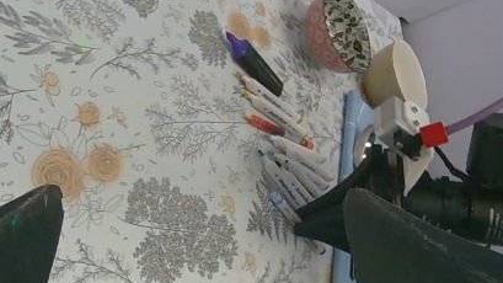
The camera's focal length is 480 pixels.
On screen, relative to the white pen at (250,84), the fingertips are lower.
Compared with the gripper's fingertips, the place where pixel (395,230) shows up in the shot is lower.
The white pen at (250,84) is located 37.8 cm from the end effector's fingertips.
